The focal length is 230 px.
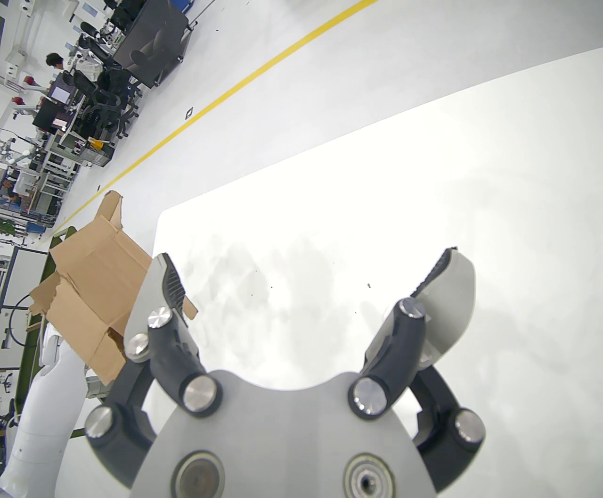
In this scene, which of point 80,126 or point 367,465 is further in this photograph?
point 80,126

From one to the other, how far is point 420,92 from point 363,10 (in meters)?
0.860

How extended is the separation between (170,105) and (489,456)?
10.539 ft

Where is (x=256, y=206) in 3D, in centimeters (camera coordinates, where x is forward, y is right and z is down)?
(47.1, -8.1, -7.0)

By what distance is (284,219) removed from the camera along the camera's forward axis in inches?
16.57

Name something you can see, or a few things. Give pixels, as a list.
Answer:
- carton [93, 287]

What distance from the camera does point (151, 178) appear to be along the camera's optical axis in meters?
2.173

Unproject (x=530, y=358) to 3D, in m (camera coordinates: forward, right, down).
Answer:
(0.201, 0.238, 0.119)

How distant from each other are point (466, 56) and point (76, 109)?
3770mm

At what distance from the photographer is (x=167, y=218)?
68.0 cm

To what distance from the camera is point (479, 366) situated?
224 millimetres

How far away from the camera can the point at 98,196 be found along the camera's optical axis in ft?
9.861

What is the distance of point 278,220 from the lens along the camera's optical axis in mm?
428

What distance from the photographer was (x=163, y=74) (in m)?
2.741

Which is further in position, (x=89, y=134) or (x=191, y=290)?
(x=89, y=134)

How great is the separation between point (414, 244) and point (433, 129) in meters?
0.166

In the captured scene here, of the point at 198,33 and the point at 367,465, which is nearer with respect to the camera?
the point at 367,465

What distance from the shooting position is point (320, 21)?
4.884 ft
